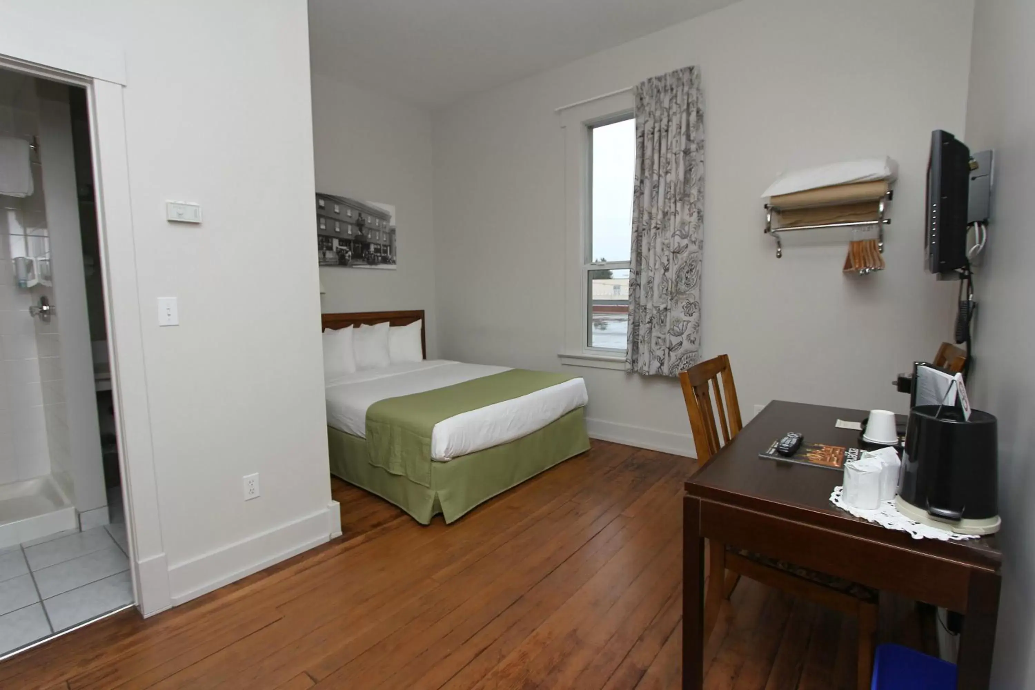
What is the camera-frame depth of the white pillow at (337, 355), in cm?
364.3
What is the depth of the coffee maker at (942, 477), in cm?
91.1
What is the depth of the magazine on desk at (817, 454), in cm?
135.5
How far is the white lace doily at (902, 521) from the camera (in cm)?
96.6
